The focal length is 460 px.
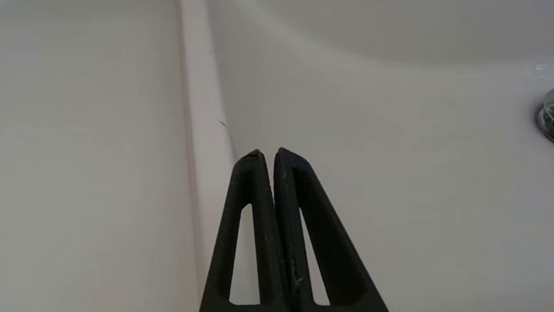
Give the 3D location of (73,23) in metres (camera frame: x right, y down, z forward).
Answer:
(-0.174, -0.112, 0.383)

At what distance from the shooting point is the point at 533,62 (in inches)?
17.37

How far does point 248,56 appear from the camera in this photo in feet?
1.187

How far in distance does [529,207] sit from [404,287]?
4.70 inches

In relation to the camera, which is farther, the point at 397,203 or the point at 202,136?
the point at 397,203

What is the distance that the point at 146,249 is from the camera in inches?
9.35

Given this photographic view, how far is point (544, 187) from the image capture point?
354mm

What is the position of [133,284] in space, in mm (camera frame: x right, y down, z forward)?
(-73, 65, 224)

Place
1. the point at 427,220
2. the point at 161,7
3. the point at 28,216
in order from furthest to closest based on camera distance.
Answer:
the point at 161,7 → the point at 427,220 → the point at 28,216

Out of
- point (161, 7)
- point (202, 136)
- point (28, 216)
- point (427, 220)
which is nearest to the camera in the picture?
point (202, 136)

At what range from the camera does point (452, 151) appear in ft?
1.227

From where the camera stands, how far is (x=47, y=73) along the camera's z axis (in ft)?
1.106

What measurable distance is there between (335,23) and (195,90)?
21.3 cm

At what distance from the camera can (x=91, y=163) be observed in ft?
0.909

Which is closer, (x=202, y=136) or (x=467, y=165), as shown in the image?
(x=202, y=136)

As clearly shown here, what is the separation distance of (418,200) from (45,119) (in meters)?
0.266

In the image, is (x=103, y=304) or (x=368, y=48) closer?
(x=103, y=304)

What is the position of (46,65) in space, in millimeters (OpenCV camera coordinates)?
(-178, -71, 344)

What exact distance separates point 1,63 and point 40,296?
0.215 metres

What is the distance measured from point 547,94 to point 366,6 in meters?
0.168

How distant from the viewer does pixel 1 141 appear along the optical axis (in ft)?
0.948

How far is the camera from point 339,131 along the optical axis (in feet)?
1.217

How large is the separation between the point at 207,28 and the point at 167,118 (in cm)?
7.1
